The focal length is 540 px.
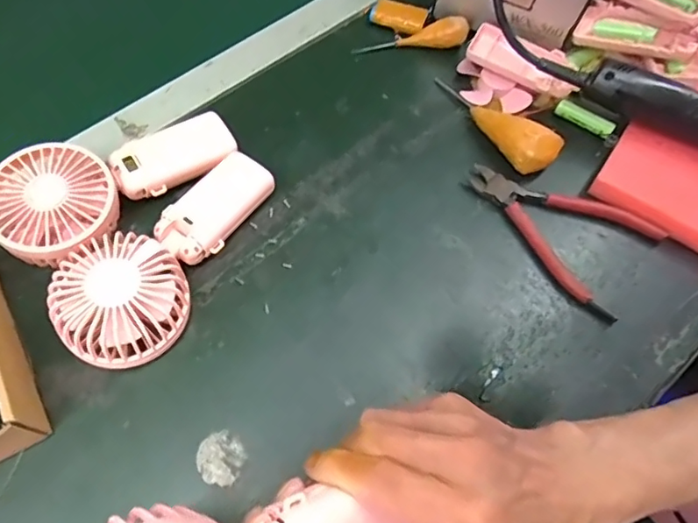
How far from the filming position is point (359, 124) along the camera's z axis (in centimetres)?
46.9

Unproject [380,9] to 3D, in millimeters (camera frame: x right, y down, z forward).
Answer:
(29, -240, 505)

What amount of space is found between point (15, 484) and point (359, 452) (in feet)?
0.720

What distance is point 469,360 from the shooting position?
0.385 metres

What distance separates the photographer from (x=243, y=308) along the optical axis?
0.386 metres

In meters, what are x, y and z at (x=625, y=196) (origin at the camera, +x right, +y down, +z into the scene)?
(0.215, -0.051, 0.438)

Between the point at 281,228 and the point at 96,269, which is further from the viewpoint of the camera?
the point at 281,228

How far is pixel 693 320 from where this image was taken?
40.8 centimetres

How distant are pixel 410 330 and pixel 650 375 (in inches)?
6.42

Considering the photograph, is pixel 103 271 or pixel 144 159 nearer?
pixel 103 271

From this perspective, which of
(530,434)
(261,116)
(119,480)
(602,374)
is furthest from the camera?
(261,116)

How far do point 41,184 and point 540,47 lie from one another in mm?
425

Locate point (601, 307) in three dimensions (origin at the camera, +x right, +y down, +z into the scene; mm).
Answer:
(182, 33, 410)

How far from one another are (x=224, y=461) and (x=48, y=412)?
121 millimetres

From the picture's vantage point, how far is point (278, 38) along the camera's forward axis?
19.70 inches

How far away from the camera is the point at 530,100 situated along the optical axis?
1.571ft

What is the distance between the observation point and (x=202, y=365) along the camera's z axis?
37.1 centimetres

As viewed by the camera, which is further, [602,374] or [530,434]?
[602,374]

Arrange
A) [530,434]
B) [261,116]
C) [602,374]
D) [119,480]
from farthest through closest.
[261,116] → [602,374] → [119,480] → [530,434]

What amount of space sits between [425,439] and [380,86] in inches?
13.02

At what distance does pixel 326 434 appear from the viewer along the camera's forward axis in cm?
36.1

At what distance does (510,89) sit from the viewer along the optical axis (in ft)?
1.573

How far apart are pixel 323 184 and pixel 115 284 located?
183mm
